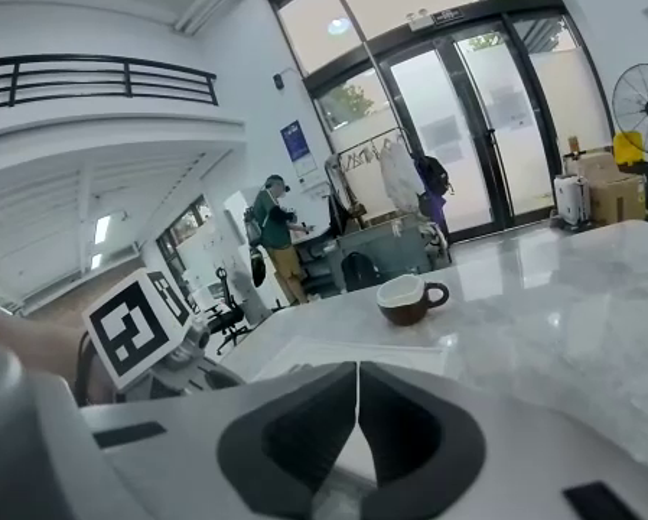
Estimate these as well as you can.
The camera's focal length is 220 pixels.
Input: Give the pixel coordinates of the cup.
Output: (410, 298)
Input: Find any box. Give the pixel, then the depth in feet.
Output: (338, 345), 1.0 feet
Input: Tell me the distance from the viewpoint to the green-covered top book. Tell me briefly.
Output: I don't see the green-covered top book anywhere in the frame.
